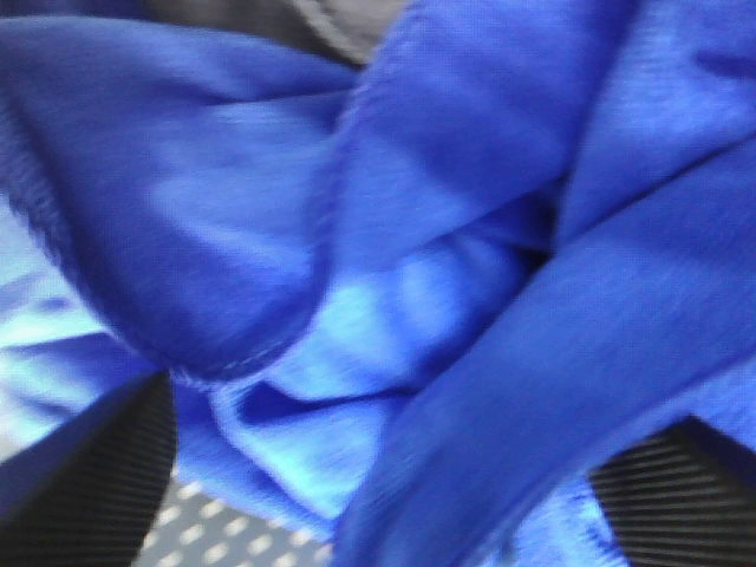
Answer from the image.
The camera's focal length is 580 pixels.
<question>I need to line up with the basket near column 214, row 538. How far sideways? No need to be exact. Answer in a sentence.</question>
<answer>In the left-right direction, the basket near column 214, row 538 is displaced from the claw by 5 centimeters to the left.</answer>
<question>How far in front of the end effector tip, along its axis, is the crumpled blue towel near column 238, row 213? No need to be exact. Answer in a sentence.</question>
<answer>The crumpled blue towel near column 238, row 213 lies ahead of the gripper tips, along the gripper axis, by 3 centimeters.</answer>
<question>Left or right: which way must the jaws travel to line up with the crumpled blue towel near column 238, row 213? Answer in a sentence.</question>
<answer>Relative to the gripper, the crumpled blue towel near column 238, row 213 is on the left.</answer>
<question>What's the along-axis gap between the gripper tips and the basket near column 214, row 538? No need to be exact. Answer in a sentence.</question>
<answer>Only counting the approach direction, the basket near column 214, row 538 is forward of the fingertip plane by 5 centimeters.</answer>
